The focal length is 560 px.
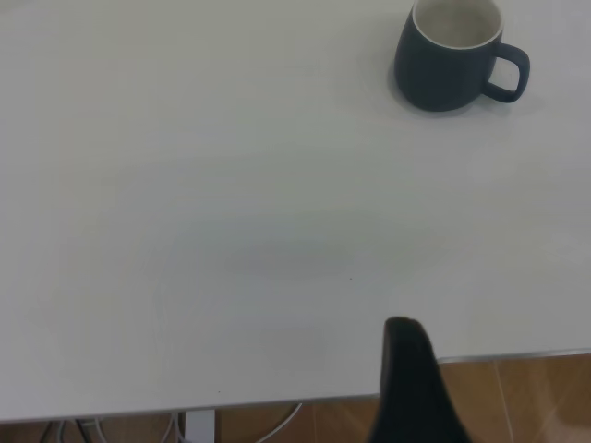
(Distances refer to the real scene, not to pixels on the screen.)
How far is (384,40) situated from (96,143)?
286 mm

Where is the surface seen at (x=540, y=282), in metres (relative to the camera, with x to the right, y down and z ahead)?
(0.187, 0.043, 0.447)

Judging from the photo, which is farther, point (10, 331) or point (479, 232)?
point (479, 232)

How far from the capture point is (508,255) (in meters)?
0.46

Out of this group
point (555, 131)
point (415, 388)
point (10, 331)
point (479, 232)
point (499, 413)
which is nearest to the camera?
point (415, 388)

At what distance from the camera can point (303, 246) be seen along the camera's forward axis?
458 mm

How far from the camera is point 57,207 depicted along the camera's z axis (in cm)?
47.1

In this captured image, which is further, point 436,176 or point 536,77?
point 536,77

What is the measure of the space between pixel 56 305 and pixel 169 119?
0.19 meters

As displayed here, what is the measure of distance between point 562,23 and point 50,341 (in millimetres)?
544

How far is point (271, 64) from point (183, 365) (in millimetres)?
289

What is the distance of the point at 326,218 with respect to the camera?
469mm

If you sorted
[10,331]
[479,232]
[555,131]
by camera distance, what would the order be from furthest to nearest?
[555,131] > [479,232] > [10,331]

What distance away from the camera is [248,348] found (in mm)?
423

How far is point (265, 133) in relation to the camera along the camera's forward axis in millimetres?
504

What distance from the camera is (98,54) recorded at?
539 mm

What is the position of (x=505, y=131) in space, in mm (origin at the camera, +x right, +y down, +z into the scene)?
(181, -86, 507)

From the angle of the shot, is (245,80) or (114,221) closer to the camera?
(114,221)

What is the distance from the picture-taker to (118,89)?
20.58 inches

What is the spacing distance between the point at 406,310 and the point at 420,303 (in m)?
0.01

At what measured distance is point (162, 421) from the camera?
2.954 ft

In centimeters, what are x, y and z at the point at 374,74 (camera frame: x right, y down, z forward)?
(6.8, -14.5, 53.3)

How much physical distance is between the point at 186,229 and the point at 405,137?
208mm
